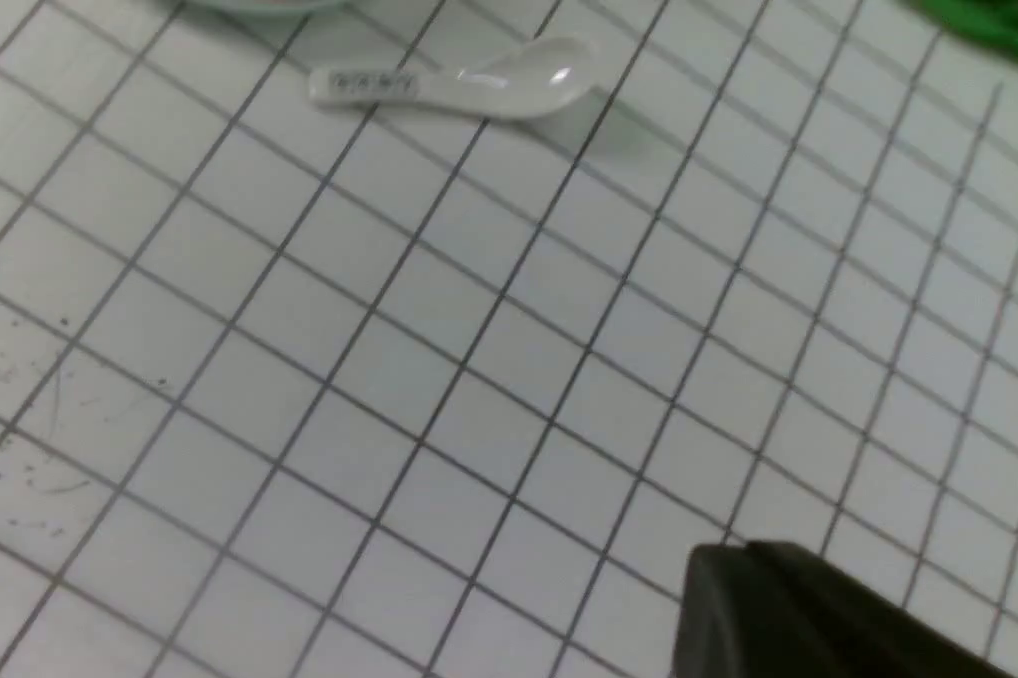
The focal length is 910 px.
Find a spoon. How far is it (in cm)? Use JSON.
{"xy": [538, 78], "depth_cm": 42.6}
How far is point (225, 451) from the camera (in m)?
0.371
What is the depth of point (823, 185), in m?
0.477
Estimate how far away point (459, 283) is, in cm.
41.4
